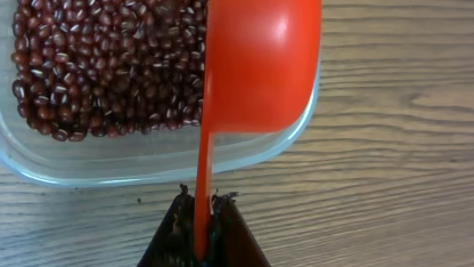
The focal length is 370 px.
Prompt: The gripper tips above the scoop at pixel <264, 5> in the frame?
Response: No.

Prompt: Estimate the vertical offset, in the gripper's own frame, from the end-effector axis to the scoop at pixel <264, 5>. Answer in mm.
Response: Move 49 mm up.

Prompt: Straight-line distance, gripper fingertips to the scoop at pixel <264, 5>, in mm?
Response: Close to 55 mm.

